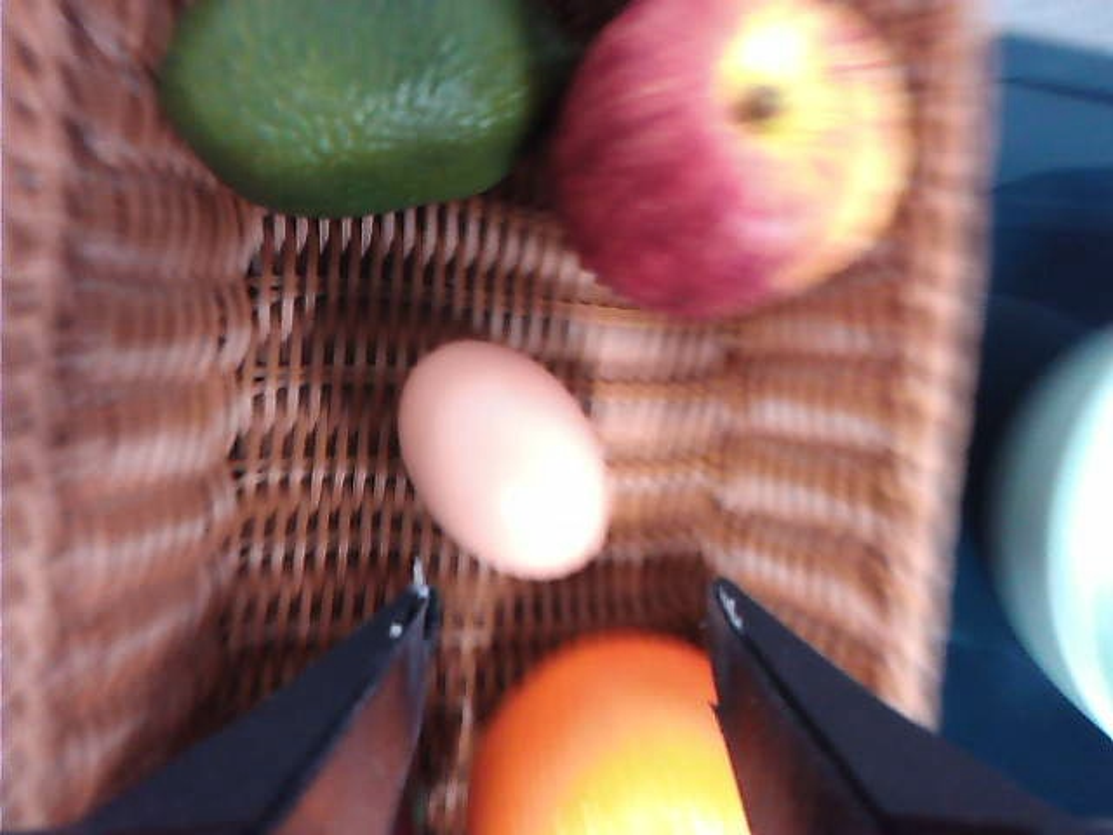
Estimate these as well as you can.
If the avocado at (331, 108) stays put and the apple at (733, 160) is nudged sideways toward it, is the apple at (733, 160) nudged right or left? left
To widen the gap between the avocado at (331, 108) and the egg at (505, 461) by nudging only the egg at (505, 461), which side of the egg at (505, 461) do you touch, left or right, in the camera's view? left
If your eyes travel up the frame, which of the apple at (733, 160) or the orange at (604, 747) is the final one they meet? the apple
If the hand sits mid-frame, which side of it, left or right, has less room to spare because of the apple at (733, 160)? right
